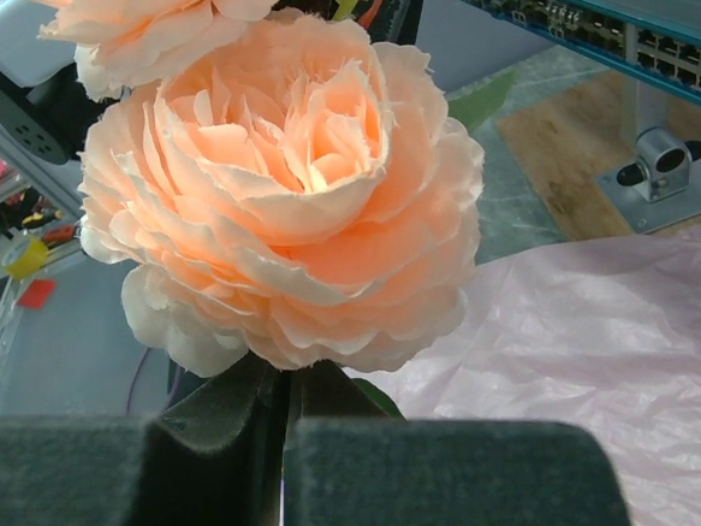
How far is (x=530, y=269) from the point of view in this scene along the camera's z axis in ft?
1.84

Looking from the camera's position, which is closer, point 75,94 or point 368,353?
point 368,353

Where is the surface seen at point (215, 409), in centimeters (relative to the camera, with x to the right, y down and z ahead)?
(-2.1, 2.3, 8.0)

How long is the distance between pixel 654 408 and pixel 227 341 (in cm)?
46.0

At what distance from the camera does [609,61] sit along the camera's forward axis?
0.34m

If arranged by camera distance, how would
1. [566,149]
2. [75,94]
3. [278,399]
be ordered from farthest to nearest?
[566,149] → [75,94] → [278,399]

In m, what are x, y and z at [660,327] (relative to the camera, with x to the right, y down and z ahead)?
(0.266, 0.056, 0.466)

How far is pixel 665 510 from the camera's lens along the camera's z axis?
0.41 metres

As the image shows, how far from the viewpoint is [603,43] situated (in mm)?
339

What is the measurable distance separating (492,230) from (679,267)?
0.686 feet

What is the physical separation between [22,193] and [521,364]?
137.6 cm

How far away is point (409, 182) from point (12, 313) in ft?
3.67

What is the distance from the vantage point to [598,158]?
25.41 inches

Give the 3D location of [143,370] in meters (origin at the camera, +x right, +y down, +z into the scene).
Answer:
(-0.302, 0.156, 0.740)

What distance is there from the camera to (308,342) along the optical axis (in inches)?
3.55

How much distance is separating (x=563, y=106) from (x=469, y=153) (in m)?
0.70

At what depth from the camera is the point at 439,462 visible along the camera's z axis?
0.105ft

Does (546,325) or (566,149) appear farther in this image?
(566,149)

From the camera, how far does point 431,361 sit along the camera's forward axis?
568mm

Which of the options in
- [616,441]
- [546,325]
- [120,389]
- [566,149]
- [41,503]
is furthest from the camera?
[120,389]

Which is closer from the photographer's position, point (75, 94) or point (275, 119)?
point (275, 119)

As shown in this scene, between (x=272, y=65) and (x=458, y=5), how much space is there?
0.78 m

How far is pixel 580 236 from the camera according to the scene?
0.59 metres
